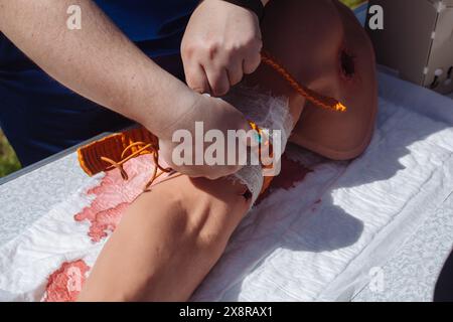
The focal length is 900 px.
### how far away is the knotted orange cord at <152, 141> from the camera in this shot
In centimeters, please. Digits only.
107.4

